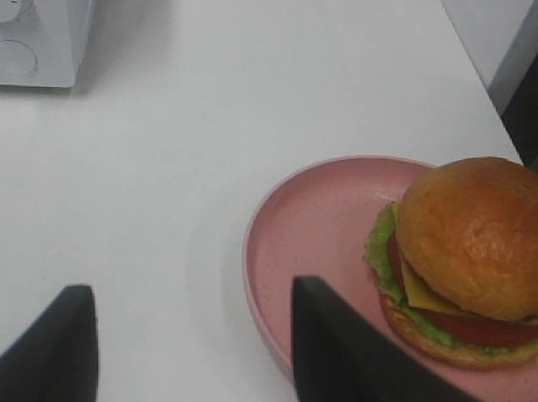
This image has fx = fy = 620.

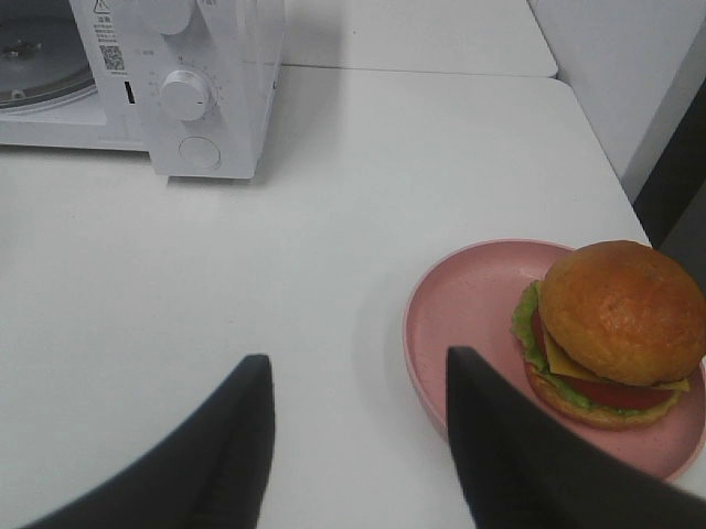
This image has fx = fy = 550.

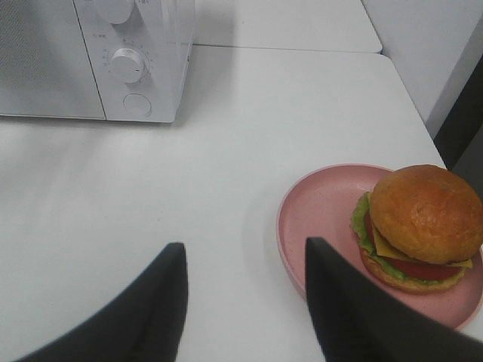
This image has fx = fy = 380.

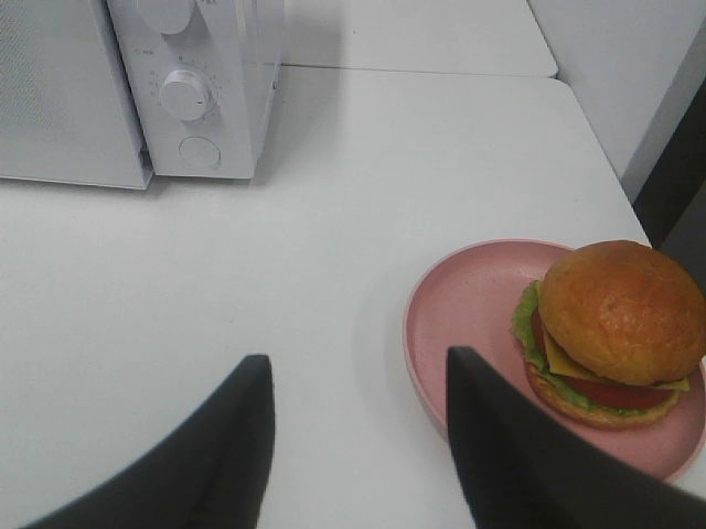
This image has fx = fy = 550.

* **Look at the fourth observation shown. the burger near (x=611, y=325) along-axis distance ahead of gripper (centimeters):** 17.9
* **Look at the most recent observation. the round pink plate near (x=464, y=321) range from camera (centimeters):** 42.3
